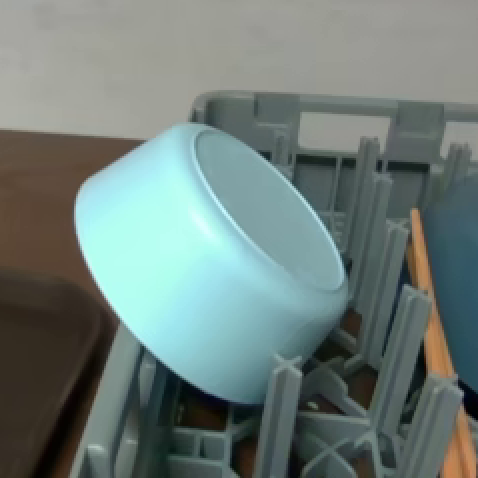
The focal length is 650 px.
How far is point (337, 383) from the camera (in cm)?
31.8
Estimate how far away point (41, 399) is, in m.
0.33
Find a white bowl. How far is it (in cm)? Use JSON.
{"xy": [207, 245], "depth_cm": 21.8}
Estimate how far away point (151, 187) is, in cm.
23.5
